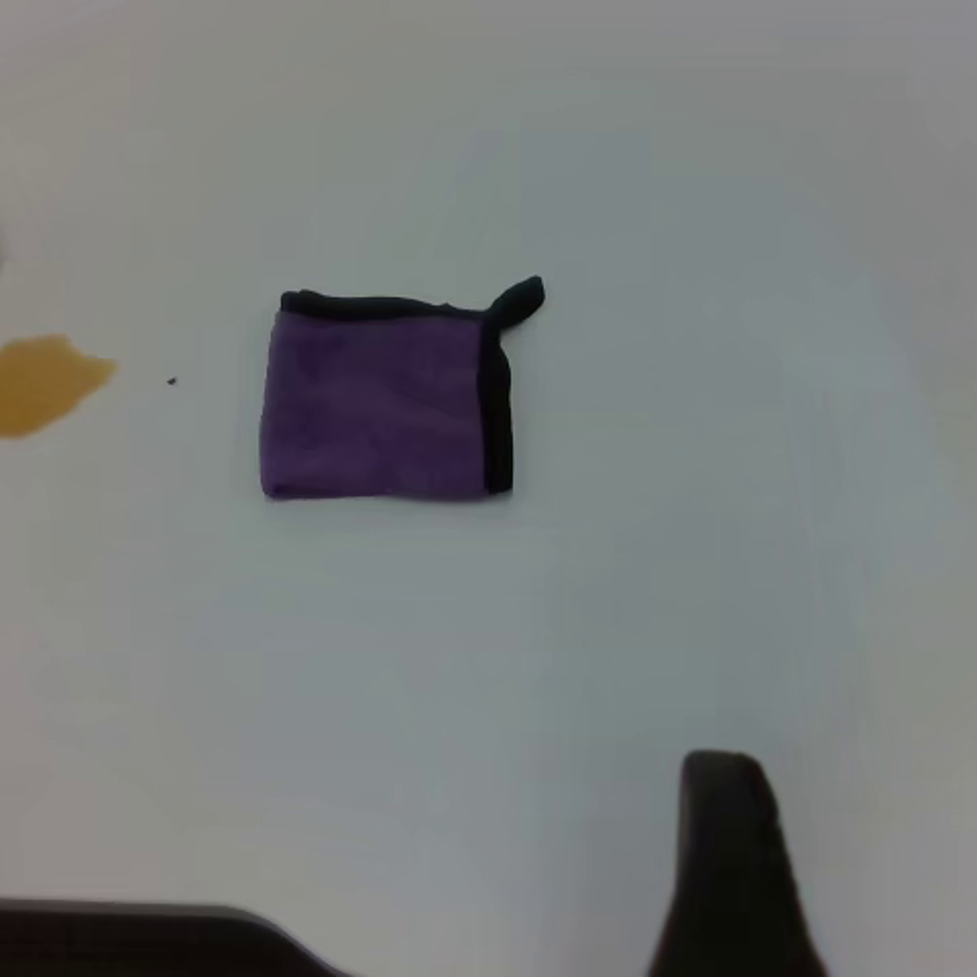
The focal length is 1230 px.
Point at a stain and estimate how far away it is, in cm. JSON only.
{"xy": [27, 385], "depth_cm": 58.9}
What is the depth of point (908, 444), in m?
0.570
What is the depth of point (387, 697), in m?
0.504
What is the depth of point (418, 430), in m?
0.561
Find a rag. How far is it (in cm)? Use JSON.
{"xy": [387, 401], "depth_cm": 57.0}
